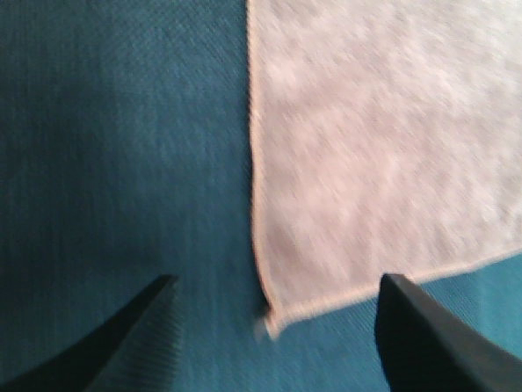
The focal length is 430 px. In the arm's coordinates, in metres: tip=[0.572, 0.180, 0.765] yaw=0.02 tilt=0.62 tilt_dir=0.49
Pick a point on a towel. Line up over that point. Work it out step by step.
Towel: pixel (395, 132)
Going straight down, the gripper lands at: (214, 269)
Gap right in the image ~ 0.099 m
Gap up in the image ~ 0.053 m
Image right, in the arm's axes = (cos(yaw), sin(yaw)) = (cos(0.02), sin(0.02)) = (1.000, 0.020)
Image up, in the arm's axes = (-sin(yaw), cos(yaw)) = (-0.020, 1.000)
Move = gap right * image right + gap up * image up = 0.099 * (1.000, 0.020) + 0.053 * (-0.020, 1.000) = (0.098, 0.055) m
New position = tip + move = (0.572, 0.180) + (0.098, 0.055) = (0.670, 0.235) m
Length of the move = sqrt(0.098**2 + 0.055**2) = 0.112 m
Lined up before the move (within 0.02 m)? 0.112 >= 0.02, so no
